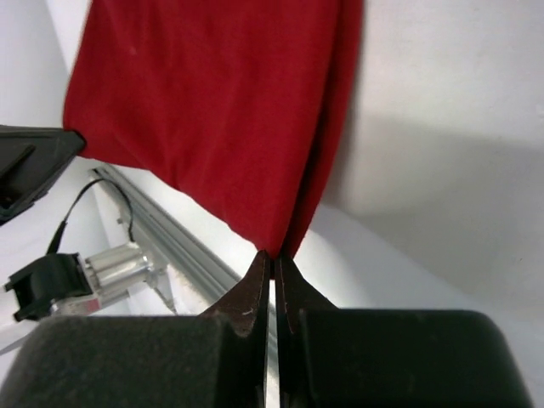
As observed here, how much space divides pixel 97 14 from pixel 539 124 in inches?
11.43

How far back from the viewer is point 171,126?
231mm

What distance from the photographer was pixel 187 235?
1.171 ft

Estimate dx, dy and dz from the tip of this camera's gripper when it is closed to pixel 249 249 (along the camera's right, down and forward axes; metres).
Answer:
(-0.014, 0.012, 0.106)

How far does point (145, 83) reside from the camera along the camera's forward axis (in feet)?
0.777

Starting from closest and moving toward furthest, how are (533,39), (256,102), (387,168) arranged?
(533,39), (387,168), (256,102)

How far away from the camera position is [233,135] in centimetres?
18.0

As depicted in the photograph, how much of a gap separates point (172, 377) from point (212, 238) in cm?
27.7

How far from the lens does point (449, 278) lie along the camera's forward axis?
0.132 metres

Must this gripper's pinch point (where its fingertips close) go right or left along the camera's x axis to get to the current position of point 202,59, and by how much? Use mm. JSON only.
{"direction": "left", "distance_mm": 37}

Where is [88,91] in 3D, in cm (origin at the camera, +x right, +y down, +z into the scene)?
(-13.8, -8.5, 25.3)

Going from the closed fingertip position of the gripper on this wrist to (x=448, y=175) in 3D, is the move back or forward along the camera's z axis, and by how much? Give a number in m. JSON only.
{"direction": "back", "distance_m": 0.029}

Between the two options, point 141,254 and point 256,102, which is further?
point 141,254

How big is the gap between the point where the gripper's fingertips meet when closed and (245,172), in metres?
0.049

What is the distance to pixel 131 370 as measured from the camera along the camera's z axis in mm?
30

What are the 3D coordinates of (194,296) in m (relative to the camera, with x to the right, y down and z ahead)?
(-0.089, 0.109, 0.389)

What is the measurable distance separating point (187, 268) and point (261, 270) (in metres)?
0.307

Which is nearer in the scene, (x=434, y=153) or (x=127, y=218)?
(x=434, y=153)

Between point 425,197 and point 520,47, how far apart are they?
0.186 ft

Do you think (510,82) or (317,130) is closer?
(510,82)

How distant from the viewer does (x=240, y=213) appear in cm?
17.8

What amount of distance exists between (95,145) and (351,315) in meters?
0.277

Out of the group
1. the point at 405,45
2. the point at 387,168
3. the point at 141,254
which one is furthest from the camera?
the point at 141,254

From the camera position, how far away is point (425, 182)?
0.127 meters

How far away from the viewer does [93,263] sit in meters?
0.470

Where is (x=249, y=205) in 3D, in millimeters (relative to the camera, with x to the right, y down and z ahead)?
(-11, 1, 172)

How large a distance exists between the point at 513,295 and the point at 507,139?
0.056m
